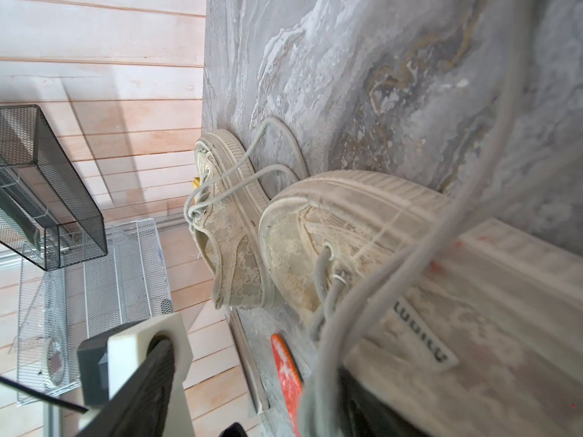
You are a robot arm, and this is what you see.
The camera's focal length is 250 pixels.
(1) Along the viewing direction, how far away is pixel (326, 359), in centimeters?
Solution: 9.0 cm
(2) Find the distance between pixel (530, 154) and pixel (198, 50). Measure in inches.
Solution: 18.5 in
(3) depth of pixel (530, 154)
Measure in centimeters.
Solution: 9.8 cm
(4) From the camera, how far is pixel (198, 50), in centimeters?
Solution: 40.5 cm
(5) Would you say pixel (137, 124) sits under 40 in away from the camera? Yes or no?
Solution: Yes
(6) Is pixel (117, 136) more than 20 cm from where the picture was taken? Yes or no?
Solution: Yes
